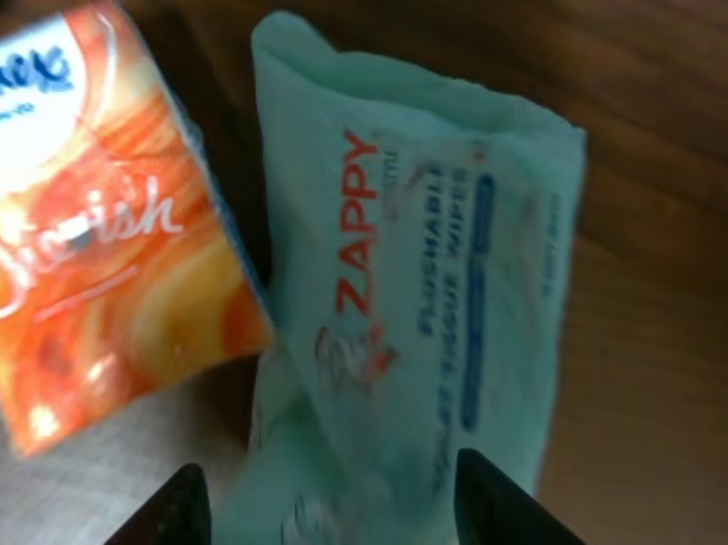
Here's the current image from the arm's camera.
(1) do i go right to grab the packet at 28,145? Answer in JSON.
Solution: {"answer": false}
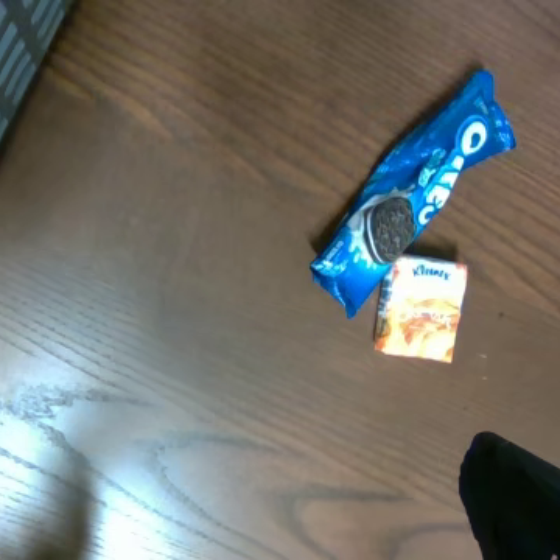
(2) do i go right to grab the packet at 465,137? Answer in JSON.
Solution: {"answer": true}
